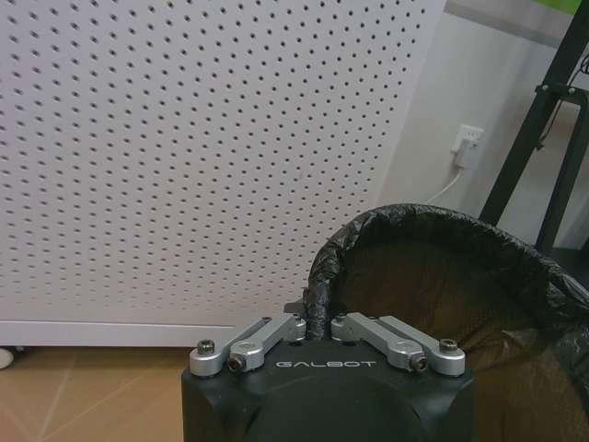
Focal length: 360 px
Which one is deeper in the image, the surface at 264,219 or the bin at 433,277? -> surface at 264,219
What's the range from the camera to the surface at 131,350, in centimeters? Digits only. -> 62.1
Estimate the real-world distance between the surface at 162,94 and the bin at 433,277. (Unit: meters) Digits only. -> 0.352
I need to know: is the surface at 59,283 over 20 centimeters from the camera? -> Yes
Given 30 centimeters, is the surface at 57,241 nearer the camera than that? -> No
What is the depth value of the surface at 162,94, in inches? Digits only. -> 16.4
